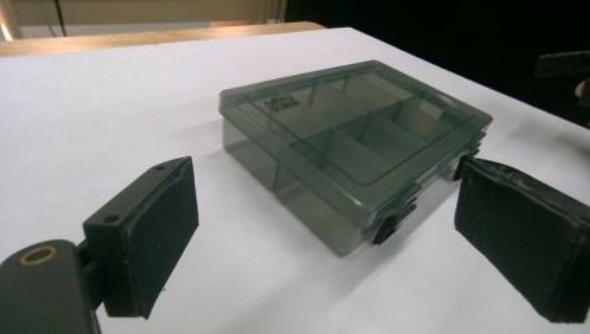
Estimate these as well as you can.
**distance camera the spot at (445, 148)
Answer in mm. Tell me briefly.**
From where the picture was taken, the spot at (445, 148) is about 214 millimetres away.

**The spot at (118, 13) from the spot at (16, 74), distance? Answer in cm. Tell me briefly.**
The spot at (118, 13) and the spot at (16, 74) are 132.2 centimetres apart.

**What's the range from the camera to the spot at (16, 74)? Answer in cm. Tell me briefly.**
From where the picture was taken, the spot at (16, 74) is about 26.3 centimetres away.

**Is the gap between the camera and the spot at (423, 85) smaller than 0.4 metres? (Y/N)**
Y.

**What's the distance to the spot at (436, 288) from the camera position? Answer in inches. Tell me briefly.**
The spot at (436, 288) has a depth from the camera of 6.9 inches.

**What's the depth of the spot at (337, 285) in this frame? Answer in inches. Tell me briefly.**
The distance from the camera to the spot at (337, 285) is 6.5 inches.

